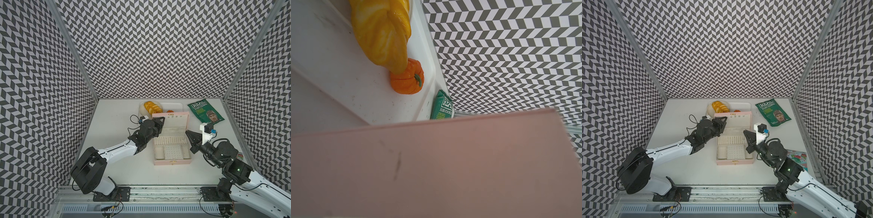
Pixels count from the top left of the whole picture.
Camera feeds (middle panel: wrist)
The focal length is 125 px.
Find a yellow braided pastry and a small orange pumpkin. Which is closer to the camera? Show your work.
Yellow braided pastry: at (382, 32), depth ≈ 16.3 cm
Small orange pumpkin: at (408, 79), depth ≈ 25.9 cm
Compare the depths: 16.3 < 25.9
Closer: yellow braided pastry
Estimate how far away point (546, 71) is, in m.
0.417
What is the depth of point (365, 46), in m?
0.165
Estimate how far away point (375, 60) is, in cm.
17.6
